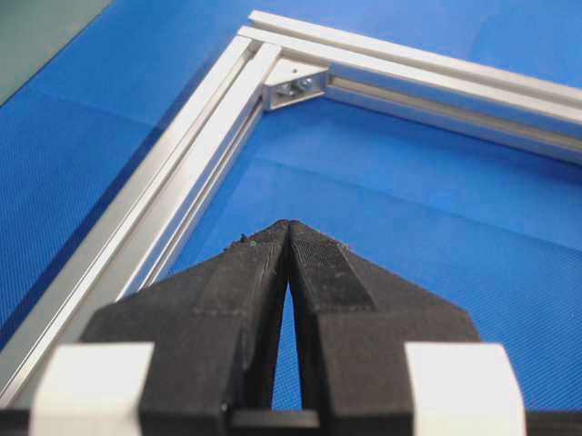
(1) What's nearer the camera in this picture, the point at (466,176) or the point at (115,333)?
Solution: point at (115,333)
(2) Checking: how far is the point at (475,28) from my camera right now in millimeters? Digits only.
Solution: 413
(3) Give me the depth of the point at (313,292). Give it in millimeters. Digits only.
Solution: 88
